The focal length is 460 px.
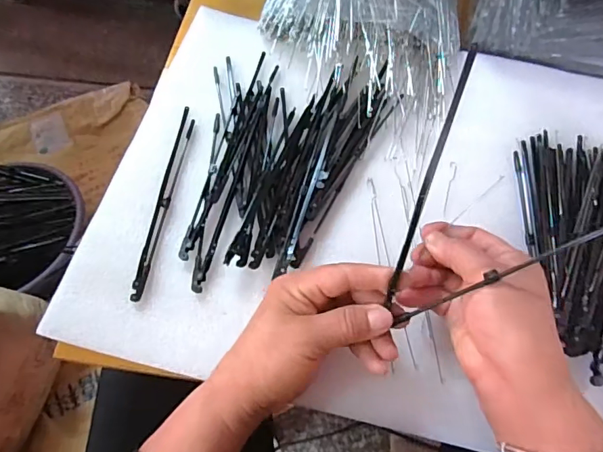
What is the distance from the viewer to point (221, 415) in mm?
293

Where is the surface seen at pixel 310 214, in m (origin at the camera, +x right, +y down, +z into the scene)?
(0.008, -0.011, 0.387)

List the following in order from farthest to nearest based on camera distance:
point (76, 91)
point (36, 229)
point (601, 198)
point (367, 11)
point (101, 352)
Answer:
1. point (76, 91)
2. point (36, 229)
3. point (367, 11)
4. point (601, 198)
5. point (101, 352)

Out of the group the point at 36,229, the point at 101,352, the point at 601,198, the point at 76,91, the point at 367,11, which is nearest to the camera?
the point at 101,352

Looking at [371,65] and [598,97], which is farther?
[598,97]

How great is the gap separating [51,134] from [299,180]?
2.819 feet

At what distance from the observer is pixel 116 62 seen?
1.11m

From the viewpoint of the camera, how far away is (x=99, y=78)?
1110mm

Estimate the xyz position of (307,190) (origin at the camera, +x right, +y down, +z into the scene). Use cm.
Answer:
(0.5, -3.1, 39.5)

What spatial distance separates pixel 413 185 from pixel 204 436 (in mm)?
261

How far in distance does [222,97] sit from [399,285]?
26.2 cm

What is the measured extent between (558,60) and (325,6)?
0.849 ft

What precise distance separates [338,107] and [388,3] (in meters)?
0.13

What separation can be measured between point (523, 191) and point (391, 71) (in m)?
0.16

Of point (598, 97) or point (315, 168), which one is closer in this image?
point (315, 168)

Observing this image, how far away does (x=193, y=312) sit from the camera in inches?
14.24

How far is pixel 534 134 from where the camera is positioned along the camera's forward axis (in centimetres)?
44.7

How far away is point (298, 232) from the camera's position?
0.38 metres

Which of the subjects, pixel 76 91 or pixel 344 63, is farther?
pixel 76 91

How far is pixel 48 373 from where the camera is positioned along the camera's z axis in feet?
2.46

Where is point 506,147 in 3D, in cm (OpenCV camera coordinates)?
(19.6, -7.6, 44.1)

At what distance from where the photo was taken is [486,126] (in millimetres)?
454

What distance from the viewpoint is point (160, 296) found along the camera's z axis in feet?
1.19
